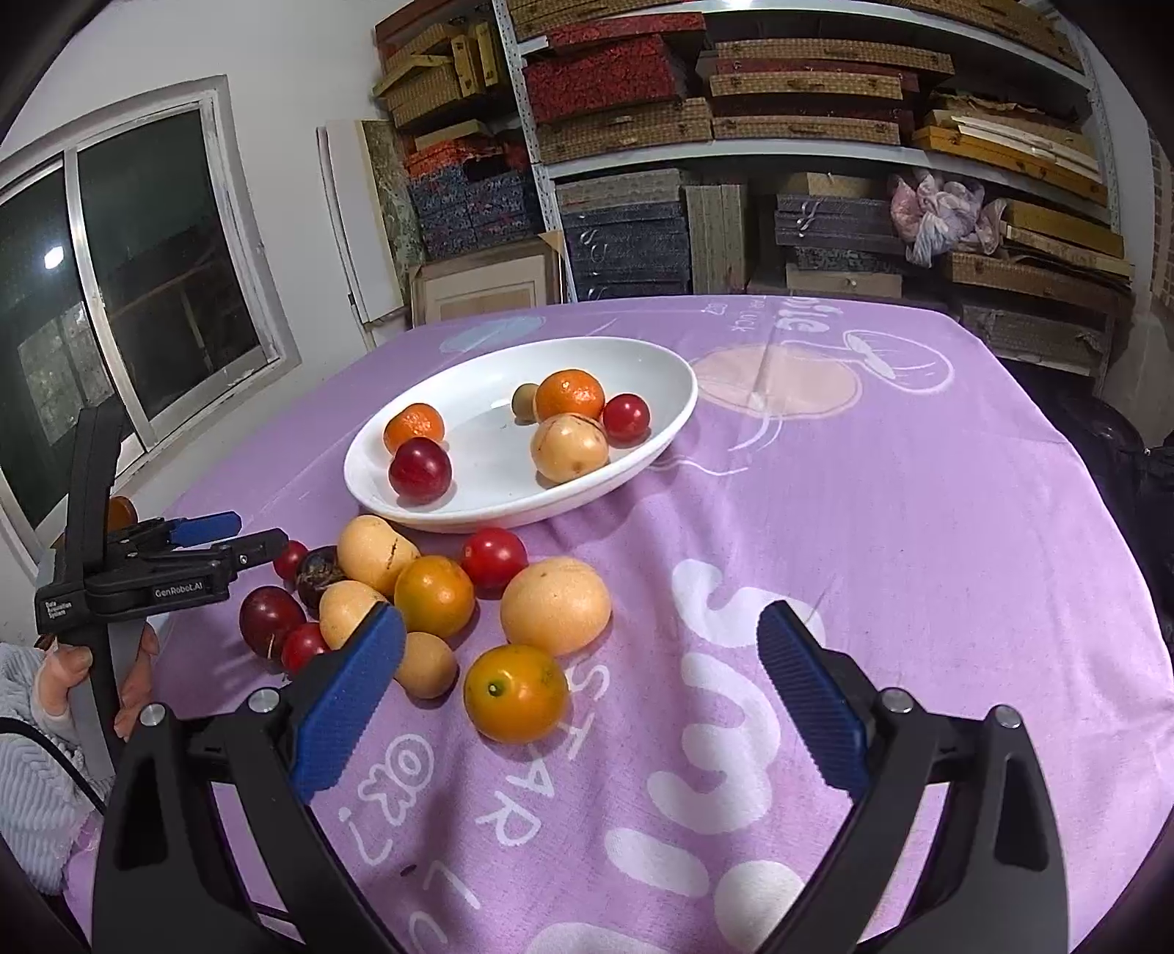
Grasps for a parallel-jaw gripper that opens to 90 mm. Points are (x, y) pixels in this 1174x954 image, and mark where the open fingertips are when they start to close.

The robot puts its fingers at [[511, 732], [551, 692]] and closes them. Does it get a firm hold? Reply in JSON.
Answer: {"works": false, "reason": "too_narrow"}

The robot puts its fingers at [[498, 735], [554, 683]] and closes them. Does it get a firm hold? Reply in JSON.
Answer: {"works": false, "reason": "too_narrow"}

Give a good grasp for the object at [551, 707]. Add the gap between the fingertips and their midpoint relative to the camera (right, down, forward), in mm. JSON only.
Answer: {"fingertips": [[459, 748], [592, 670]], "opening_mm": 61, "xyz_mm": [-20, 87, 156]}

